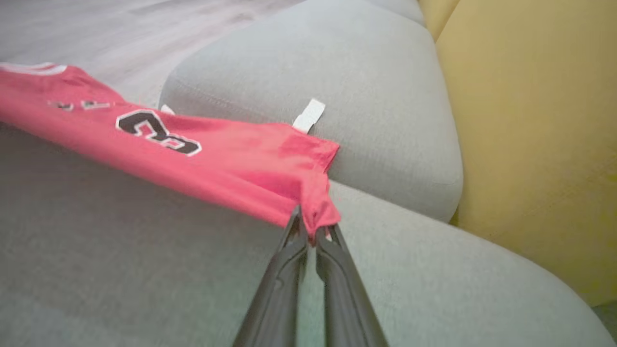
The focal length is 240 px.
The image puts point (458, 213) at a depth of 46 centimeters.
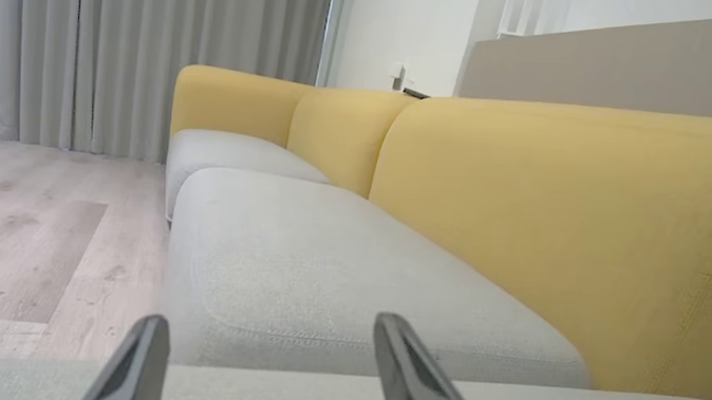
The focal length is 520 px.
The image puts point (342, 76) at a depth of 313 centimeters.
